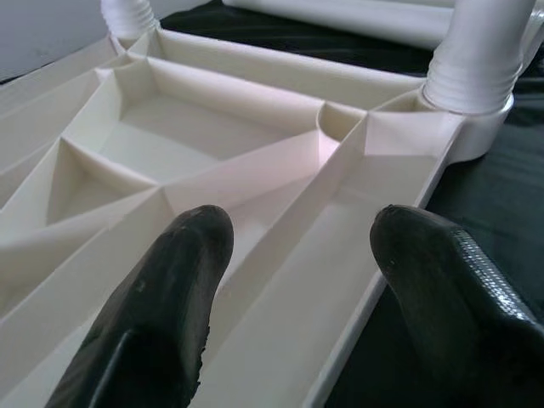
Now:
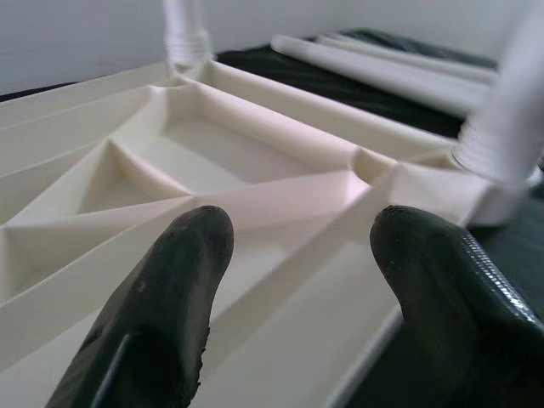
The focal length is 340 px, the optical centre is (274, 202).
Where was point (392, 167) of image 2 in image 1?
[362, 118]
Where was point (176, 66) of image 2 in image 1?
[121, 42]
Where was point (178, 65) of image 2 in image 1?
[122, 40]
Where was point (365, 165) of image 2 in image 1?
[334, 121]
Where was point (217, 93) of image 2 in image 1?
[170, 66]
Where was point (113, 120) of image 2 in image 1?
[64, 114]
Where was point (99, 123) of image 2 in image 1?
[49, 121]
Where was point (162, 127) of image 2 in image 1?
[118, 113]
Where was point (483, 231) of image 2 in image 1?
[460, 166]
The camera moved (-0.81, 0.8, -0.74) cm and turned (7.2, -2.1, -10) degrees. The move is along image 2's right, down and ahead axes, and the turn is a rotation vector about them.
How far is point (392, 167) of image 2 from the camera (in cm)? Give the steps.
In image 1: (362, 118)
Lens distortion: small
With the camera's turn undone = (362, 118) rotated by (-7.2, 2.1, 10) degrees = (383, 179)
Shift in y = 179 - 167 = 12 px
Pixels from centre = 179 - 202 = -23 px
Depth = (focal length * move down - pixels from centre * move ahead) / shift = (340 * 0.8 - (-23) * (-0.74)) / 12 = (272 - 17.02) / 12 = 254.98 / 12 = 21.2 cm
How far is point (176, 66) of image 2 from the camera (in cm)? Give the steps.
In image 1: (121, 42)
Lens distortion: small
With the camera's turn undone = (121, 42) rotated by (-7.2, 2.1, 10) degrees = (168, 72)
Shift in x = 168 - 176 = -8 px, too small to triangulate
Estimated depth ~ 36.4 cm
